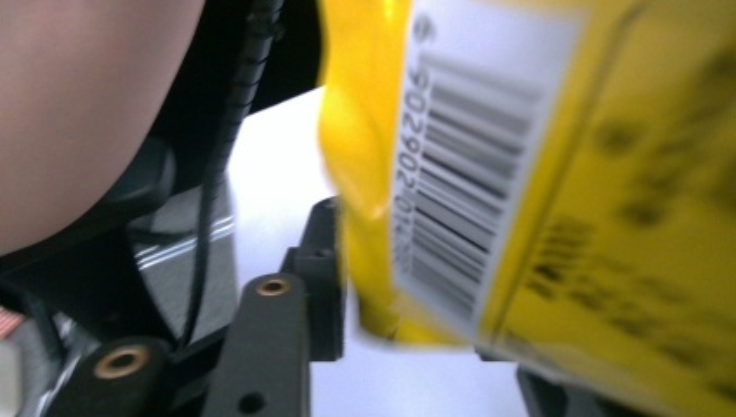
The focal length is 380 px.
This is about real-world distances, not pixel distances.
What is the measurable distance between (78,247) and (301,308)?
0.276m

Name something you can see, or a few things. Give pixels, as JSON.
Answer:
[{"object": "bag", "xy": [486, 174]}]

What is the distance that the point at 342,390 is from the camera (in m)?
0.197

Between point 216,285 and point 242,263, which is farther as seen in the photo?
point 216,285

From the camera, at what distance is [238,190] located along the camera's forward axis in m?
0.326

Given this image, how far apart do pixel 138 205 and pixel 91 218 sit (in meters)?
0.026

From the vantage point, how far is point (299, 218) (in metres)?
0.286

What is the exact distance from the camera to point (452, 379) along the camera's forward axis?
18.7cm

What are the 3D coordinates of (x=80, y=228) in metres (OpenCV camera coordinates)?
(-0.175, 0.013, 0.229)

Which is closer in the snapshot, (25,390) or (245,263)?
(245,263)

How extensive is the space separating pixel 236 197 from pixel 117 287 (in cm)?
12.0

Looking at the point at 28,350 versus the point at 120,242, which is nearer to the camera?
the point at 120,242

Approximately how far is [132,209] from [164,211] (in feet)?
4.097

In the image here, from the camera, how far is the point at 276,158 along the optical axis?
0.341 meters

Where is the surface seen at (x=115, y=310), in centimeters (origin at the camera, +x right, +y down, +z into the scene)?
(-21.3, 8.6, 31.6)

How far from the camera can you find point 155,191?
0.246 metres

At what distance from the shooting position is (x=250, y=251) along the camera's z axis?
0.909 ft

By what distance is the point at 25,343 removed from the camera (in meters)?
1.062
